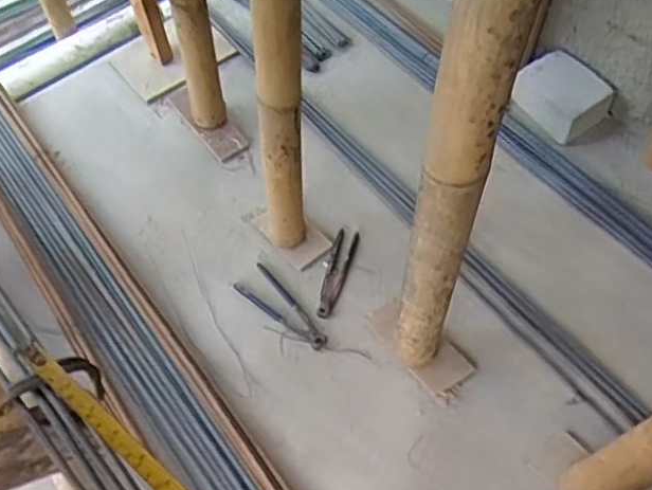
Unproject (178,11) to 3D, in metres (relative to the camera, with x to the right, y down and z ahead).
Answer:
(-0.302, -0.478, 1.423)

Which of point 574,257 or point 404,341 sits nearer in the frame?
point 404,341

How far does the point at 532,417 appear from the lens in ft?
4.610

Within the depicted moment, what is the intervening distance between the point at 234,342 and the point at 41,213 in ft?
1.955

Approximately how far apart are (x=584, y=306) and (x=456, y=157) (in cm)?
78.4

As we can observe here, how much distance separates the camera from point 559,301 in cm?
152.3

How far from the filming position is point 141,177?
5.604ft

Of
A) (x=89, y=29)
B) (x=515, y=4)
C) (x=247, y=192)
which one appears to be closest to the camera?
(x=515, y=4)

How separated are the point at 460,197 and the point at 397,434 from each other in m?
0.622

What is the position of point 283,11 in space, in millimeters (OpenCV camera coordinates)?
(-64, -347, 1034)

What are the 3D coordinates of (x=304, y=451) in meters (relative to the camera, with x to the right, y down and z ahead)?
(-0.042, 0.403, 1.363)

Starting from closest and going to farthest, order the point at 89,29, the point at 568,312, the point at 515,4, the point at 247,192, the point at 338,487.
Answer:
the point at 515,4, the point at 338,487, the point at 568,312, the point at 247,192, the point at 89,29

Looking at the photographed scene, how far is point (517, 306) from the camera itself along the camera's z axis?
59.55 inches

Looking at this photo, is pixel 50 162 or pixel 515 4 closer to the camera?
pixel 515 4

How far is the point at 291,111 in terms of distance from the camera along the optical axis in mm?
1204

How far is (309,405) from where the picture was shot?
4.632 ft

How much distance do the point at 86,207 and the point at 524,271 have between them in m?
1.033

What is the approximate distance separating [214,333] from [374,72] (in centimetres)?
75.9

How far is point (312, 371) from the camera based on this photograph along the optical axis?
4.768 ft

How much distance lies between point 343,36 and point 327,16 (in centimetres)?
6.8

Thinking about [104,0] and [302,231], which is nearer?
[302,231]

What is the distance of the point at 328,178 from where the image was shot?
162.5 cm

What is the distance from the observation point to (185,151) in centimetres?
172.6
